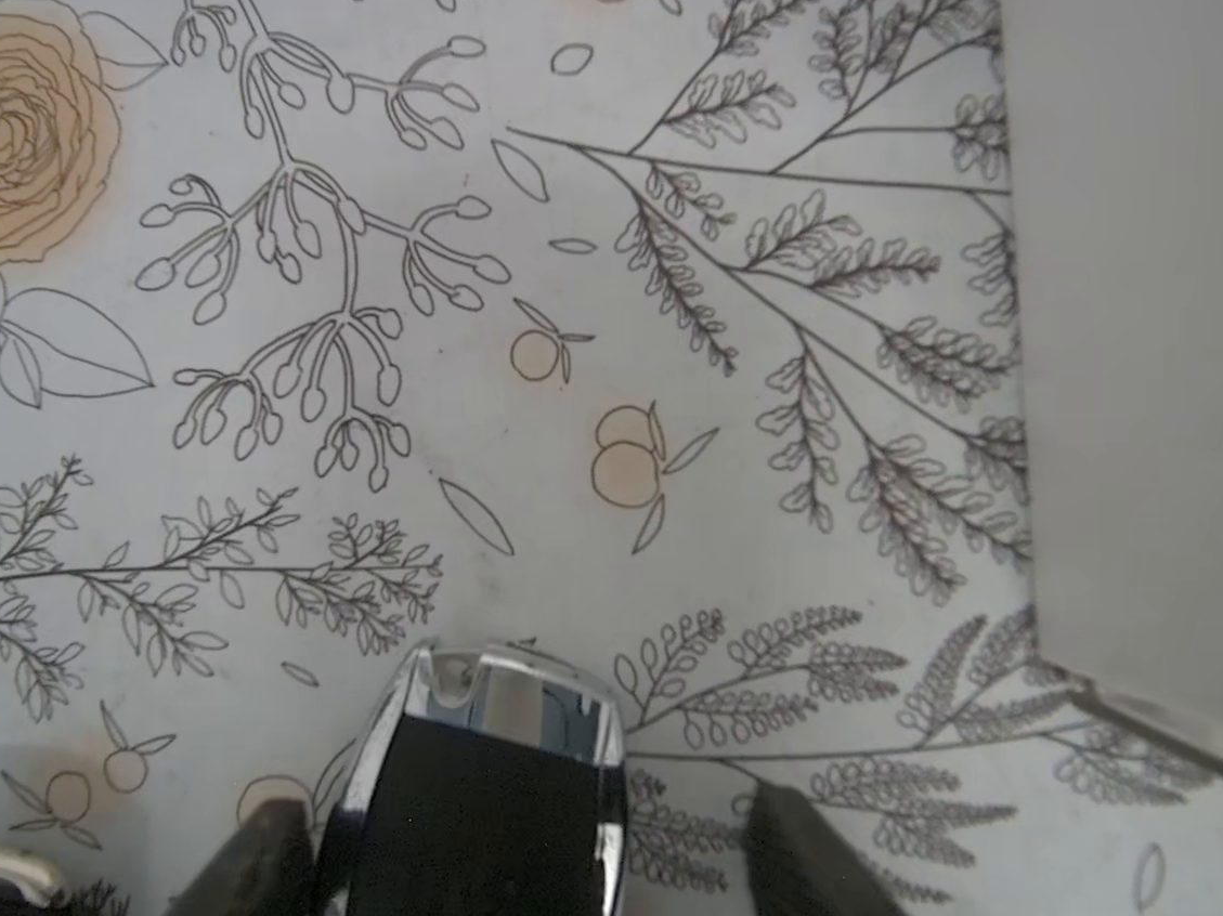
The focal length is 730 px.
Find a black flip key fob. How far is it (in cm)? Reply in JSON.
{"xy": [465, 907], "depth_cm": 8.3}
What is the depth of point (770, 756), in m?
0.097
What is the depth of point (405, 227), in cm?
10.8
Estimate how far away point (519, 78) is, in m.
0.108
